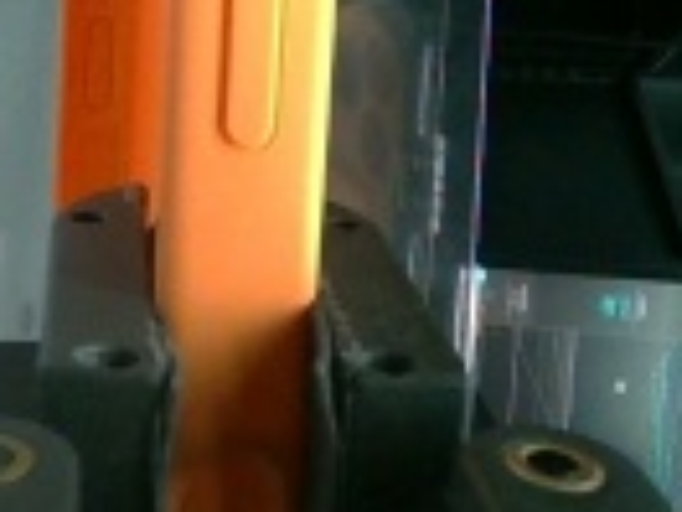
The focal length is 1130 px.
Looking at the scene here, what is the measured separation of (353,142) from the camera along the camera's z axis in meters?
0.183

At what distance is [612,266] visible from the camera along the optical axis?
163.6 cm

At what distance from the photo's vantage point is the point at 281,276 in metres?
0.072

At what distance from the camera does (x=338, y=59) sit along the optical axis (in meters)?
0.186

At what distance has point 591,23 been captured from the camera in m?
1.944

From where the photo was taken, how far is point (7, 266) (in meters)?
0.183

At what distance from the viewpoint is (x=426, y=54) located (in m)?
0.185

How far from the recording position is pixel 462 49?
7.26 inches

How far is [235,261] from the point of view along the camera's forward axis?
0.072 metres
